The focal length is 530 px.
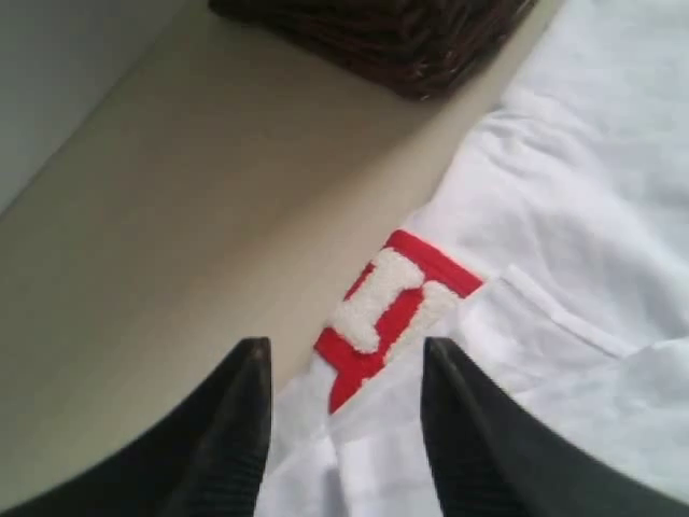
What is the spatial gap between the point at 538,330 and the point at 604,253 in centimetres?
4.6

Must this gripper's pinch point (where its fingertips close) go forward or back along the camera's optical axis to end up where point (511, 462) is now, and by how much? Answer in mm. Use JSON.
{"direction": "back", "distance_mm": 49}

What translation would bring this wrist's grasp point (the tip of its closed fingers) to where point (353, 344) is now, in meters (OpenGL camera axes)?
(0.004, -0.022, -0.143)

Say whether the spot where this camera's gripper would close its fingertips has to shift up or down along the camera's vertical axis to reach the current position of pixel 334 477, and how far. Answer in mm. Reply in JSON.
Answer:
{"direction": "down", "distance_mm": 76}

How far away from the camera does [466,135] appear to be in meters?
0.30

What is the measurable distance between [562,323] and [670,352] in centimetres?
4.1

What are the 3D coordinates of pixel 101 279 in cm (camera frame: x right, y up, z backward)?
(-15.0, -2.8, -33.3)

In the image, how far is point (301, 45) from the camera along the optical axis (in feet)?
1.23

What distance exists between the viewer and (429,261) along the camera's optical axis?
269mm

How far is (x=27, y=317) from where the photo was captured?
13.23 inches

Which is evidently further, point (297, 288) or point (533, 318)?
point (297, 288)

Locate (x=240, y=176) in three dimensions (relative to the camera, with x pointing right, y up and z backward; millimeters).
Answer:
(-65, 37, -340)

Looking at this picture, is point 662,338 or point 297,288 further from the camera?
point 297,288

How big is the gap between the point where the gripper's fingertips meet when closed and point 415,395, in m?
0.13

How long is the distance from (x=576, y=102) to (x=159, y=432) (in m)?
0.28

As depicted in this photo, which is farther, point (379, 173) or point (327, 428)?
point (379, 173)

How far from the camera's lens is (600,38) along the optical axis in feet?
1.00

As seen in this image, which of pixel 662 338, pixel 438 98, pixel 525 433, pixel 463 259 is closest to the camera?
pixel 525 433

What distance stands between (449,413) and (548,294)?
0.543 feet

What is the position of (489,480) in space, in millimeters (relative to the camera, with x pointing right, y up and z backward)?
(20, -33, -73)

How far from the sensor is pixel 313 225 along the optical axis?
1.001 ft

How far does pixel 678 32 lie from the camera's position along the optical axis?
294mm

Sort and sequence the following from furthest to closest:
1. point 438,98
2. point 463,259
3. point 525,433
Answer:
point 438,98 → point 463,259 → point 525,433

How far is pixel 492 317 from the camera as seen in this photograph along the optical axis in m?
0.25

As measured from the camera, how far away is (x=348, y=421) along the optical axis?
247 millimetres

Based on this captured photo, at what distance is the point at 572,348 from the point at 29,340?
305mm

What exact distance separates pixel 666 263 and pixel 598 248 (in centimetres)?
2.8
